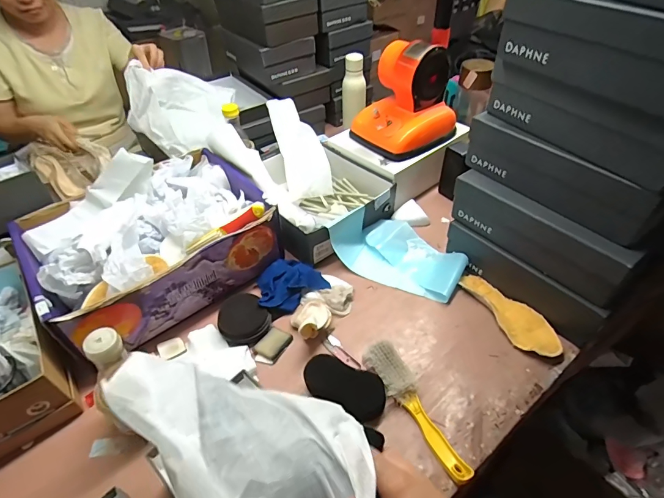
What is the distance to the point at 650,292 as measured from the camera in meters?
0.887

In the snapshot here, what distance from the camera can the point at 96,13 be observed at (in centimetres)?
113.4

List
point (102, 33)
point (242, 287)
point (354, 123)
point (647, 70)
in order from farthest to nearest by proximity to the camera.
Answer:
point (102, 33), point (354, 123), point (242, 287), point (647, 70)

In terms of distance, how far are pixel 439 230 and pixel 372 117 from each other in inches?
11.99

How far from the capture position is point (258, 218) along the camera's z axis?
2.344ft

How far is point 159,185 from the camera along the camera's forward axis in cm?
77.4

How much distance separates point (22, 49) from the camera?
1046mm

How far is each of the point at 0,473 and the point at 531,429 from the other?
0.988 m

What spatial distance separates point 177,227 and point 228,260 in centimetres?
10.9

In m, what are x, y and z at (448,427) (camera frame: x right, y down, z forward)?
(0.169, 0.260, 0.572)

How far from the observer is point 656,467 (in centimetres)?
81.3

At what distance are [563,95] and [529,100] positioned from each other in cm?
5.3

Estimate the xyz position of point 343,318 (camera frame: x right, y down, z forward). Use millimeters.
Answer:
(22, 128, 724)

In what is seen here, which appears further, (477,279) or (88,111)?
(88,111)

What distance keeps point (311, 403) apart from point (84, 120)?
1.220 m

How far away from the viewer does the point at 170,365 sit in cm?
34.7

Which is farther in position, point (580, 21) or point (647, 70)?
point (580, 21)

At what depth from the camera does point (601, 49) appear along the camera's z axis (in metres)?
0.481

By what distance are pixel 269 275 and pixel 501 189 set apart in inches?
17.45

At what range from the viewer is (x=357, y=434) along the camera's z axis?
11.85 inches

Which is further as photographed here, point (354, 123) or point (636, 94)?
point (354, 123)

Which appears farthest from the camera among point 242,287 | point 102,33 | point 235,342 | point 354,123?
point 102,33

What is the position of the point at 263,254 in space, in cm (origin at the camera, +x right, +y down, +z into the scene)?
(-13.3, 1.1, 76.9)
